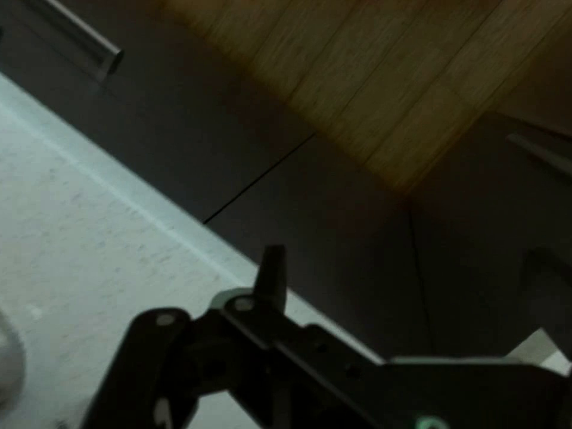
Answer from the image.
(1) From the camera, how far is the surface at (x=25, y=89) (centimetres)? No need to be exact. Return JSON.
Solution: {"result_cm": 42}
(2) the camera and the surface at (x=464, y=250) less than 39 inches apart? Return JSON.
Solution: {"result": true}
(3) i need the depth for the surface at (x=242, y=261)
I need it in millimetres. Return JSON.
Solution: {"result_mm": 362}
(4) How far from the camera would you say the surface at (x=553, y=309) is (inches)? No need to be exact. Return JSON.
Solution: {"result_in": 5}
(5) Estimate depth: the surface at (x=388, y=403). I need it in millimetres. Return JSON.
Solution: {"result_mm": 73}
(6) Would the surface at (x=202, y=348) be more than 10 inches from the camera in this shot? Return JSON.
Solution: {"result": false}
